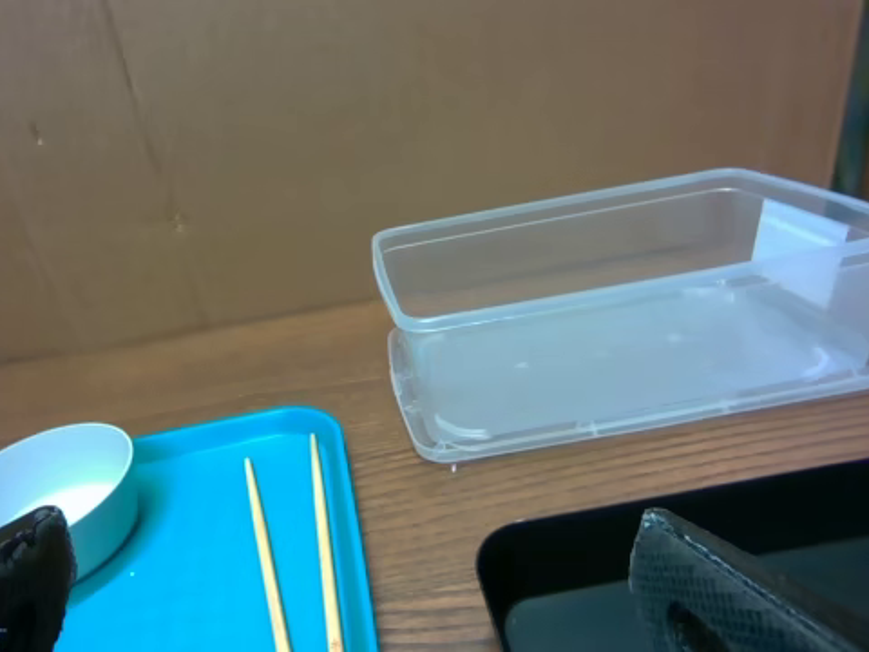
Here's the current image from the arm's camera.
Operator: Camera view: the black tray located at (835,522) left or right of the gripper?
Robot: Right.
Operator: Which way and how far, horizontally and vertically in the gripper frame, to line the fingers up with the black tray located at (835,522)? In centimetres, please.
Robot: 22.9 centimetres right, 12.9 centimetres down.
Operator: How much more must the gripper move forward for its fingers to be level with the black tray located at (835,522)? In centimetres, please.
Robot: 14.1 centimetres.
